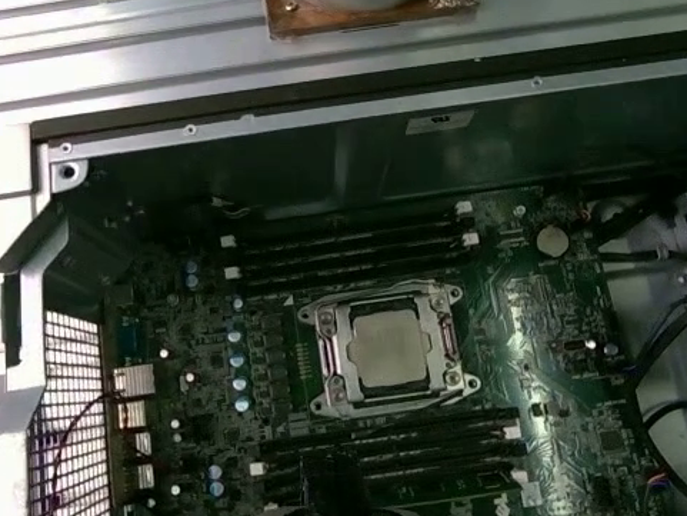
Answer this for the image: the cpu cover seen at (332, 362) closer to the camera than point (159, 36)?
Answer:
Yep.
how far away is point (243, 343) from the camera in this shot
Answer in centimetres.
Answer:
That's 34.7 centimetres.
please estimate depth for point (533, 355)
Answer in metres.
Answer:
Approximately 0.356 metres.
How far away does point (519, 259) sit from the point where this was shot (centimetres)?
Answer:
36.8 centimetres or so.
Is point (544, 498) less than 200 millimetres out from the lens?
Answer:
Nope.
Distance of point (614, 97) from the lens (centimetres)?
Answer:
Point (614, 97) sits about 24.8 centimetres away.
